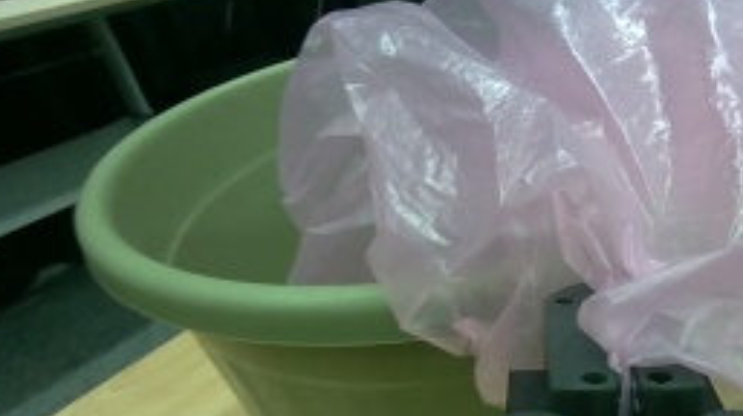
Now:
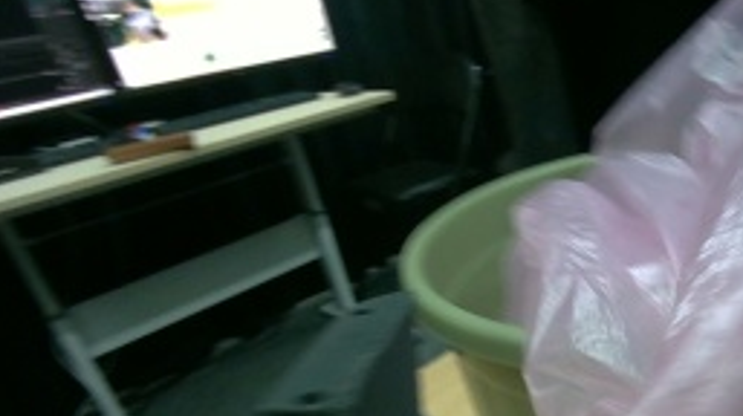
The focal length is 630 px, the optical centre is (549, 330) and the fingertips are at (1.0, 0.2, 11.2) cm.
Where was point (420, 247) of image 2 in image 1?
[110, 169]
